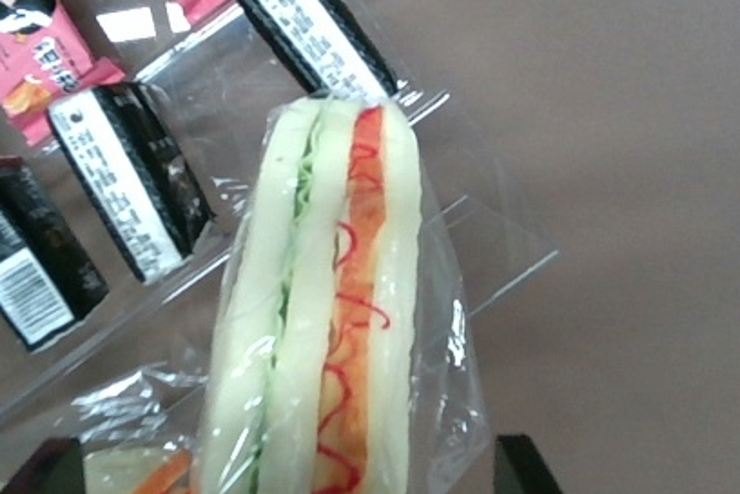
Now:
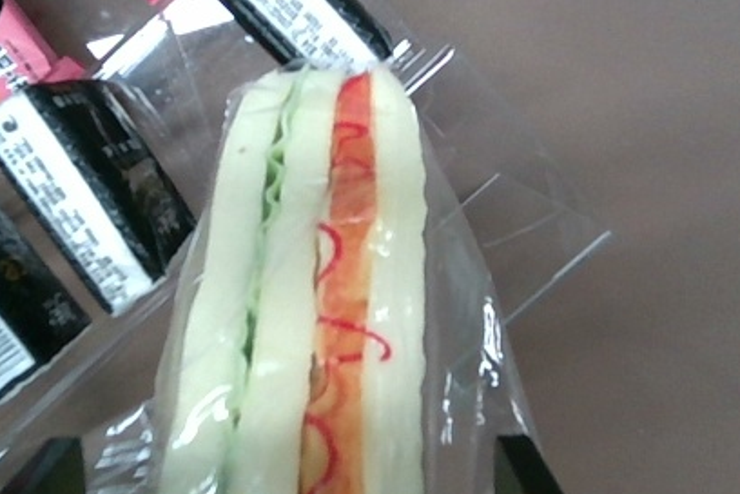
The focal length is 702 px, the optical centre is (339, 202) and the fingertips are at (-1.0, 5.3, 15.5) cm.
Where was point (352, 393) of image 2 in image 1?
[362, 349]
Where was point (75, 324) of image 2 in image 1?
[100, 289]
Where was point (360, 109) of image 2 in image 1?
[372, 135]
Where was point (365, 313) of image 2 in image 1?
[371, 293]
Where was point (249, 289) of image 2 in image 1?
[285, 268]
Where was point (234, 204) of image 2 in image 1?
[273, 201]
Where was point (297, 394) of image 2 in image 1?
[319, 347]
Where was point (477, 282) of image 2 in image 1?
[451, 280]
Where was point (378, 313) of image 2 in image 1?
[381, 293]
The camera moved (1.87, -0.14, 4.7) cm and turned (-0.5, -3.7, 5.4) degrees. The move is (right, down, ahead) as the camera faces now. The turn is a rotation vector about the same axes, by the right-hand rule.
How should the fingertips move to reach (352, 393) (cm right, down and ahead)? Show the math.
In image 1: (362, 349)
Lens distortion: small
Corrected for the turn = (362, 349) rotated by (0.5, 3.7, -5.4) degrees = (421, 338)
Parallax in x = 421 - 352 = 69 px
Pixels from centre = 421 - 339 = 82 px
Depth = (focal length * move right - pixels from centre * move ahead) / parallax = (702 * 1.87 - 82 * 4.7) / 69 = (1312.74 - 385.4) / 69 = 927.34 / 69 = 13.4 cm
Right of the camera = (x - centre x) * depth / focal length = (352 - 339) * 13.4 / 702 = 0.2 cm
Down from the camera = (y - centre y) * depth / focal length = (393 - 202) * 13.4 / 702 = 3.6 cm
Offset = (right, down, depth) - fingertips = (0.2, 3.6, 13.4) - (-1.0, 5.3, 15.5) = (1.2, -1.7, -2.1) cm
Would closing now pinch that exact spot? no
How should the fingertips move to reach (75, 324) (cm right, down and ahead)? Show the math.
In image 1: (100, 289)
Lens distortion: small
Corrected for the turn = (100, 289) rotated by (0.5, 3.7, -5.4) degrees = (158, 301)
Parallax in x = 158 - 75 = 83 px
Pixels from centre = 158 - 339 = -181 px
Depth = (focal length * move right - pixels from centre * move ahead) / parallax = (702 * 1.87 - (-181) * 4.7) / 83 = (1312.74 - (-850.7)) / 83 = 2163.44 / 83 = 26.1 cm
Right of the camera = (x - centre x) * depth / focal length = (75 - 339) * 26.1 / 702 = -9.8 cm
Down from the camera = (y - centre y) * depth / focal length = (324 - 202) * 26.1 / 702 = 4.5 cm
Offset = (right, down, depth) - fingertips = (-9.8, 4.5, 26.1) - (-1.0, 5.3, 15.5) = (-8.8, -0.8, 10.6) cm
Would closing now pinch that exact spot? no
